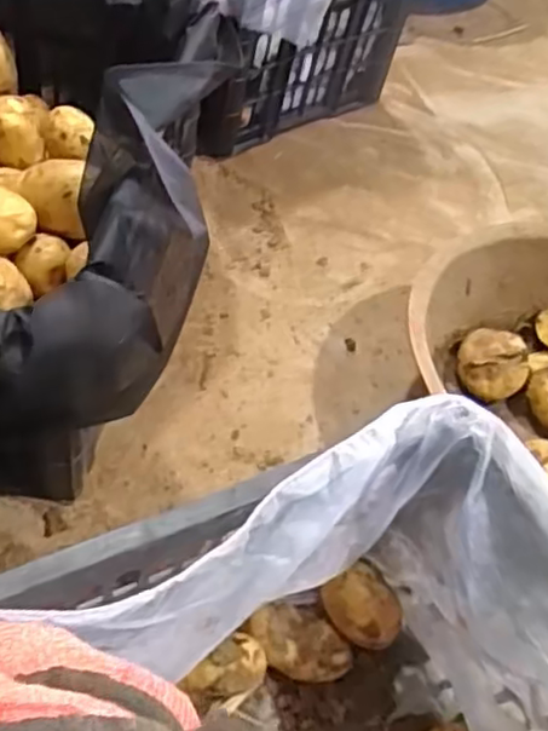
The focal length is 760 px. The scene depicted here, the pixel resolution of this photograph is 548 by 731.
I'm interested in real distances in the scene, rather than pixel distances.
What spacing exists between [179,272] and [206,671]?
312mm

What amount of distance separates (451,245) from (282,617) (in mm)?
454

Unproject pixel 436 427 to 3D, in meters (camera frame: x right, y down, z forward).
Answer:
(0.107, 0.039, 0.547)

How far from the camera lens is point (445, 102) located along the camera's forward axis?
1.27m

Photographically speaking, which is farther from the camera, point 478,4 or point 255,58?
point 478,4

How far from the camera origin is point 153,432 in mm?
812

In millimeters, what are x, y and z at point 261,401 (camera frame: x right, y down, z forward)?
(-17, 37, 865)

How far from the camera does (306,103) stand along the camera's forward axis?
112.2 cm

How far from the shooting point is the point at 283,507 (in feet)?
1.67

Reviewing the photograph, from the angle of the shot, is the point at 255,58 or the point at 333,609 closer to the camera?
the point at 333,609

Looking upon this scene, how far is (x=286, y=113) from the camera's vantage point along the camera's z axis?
1.11 m

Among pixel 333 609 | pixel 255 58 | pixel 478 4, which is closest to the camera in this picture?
pixel 333 609

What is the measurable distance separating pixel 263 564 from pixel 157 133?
37.1 centimetres

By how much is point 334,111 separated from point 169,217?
2.116ft

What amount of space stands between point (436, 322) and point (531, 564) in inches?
16.06

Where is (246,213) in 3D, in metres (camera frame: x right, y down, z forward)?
(-0.040, -0.208, 1.019)

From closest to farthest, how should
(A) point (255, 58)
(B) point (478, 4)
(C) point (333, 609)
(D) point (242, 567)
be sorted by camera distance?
(D) point (242, 567), (C) point (333, 609), (A) point (255, 58), (B) point (478, 4)

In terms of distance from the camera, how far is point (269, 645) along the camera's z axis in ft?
2.18

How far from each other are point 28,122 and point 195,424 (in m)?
0.38

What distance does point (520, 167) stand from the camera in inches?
46.92

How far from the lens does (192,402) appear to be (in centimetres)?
84.5

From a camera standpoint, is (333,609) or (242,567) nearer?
(242,567)

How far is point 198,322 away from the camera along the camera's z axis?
2.969 feet
